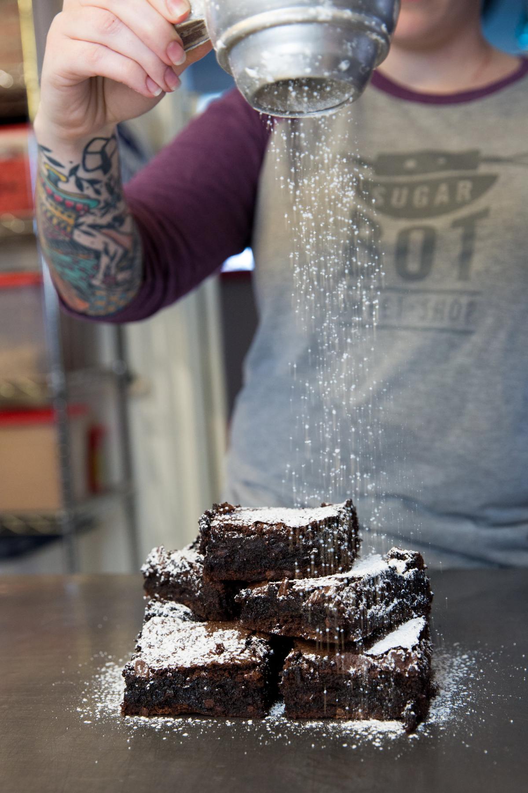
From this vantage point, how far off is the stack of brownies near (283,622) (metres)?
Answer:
It's about 0.545 m away.
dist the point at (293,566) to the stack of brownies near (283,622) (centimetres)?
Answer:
About 2.7 cm, straight-line.
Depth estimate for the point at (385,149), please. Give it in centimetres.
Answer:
Somewhere near 77.2 cm.
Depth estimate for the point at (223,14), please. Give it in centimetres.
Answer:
I'd estimate 45.9 cm.
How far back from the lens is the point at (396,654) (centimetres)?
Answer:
It's roughly 52.8 cm from the lens.
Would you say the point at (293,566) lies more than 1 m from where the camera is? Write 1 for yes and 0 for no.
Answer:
0
